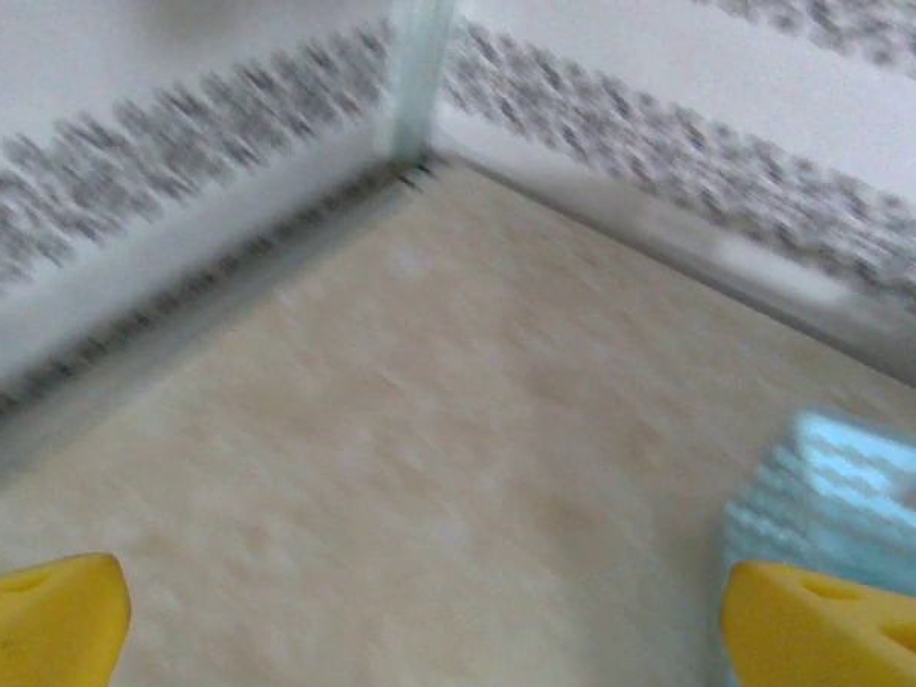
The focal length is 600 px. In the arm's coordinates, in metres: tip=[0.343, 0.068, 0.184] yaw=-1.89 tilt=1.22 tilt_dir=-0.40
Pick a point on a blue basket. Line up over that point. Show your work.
Blue basket: pixel (846, 501)
Where the gripper would land: below the picture
Error right in the picture ≈ 0.259 m
Error up in the picture ≈ 0.127 m
Picture right, in the arm's axes = (cos(yaw), sin(yaw)) = (cos(-1.89), sin(-1.89)) = (-0.314, -0.949)
Picture up, in the arm's axes = (-sin(yaw), cos(yaw)) = (0.949, -0.314)
Move = error right · picture right + error up · picture up = 0.259 · (-0.314, -0.949) + 0.127 · (0.949, -0.314) = (0.039, -0.286) m
Target = tip + move = (0.343, 0.068) + (0.039, -0.286) = (0.382, -0.218) m
Length of the move = √(0.039² + (-0.286)²) = 0.289 m
Already lined up (within 0.02 m)? 0.289 ≥ 0.02, so no
